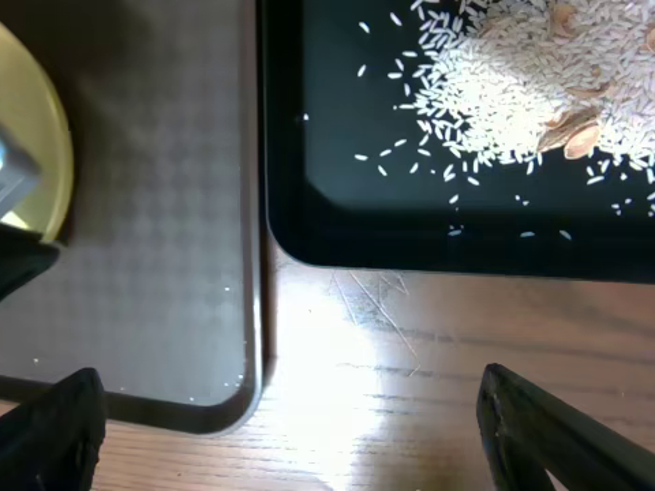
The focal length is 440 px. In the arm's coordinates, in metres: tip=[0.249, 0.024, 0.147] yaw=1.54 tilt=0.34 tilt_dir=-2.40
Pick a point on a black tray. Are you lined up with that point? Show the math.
Black tray: at (355, 218)
Where the gripper would land: (344, 271)
Error right in the picture: about 0.000 m
Error up in the picture: about 0.020 m
Picture right, in the arm's axes = (cos(yaw), sin(yaw)) = (cos(1.54), sin(1.54)) = (0.031, 1.000)
Picture up, in the arm's axes = (-sin(yaw), cos(yaw)) = (-1.000, 0.031)
Move = error right * picture right + error up * picture up = 0.000 * (0.031, 1.000) + 0.020 * (-1.000, 0.031) = (-0.020, 0.001) m
New position = tip + move = (0.249, 0.024) + (-0.020, 0.001) = (0.229, 0.025) m
Length of the move = sqrt((-0.020)^2 + 0.001^2) = 0.02002 m
Lined up (within 0.02 m)? 0.02002 >= 0.02, so no
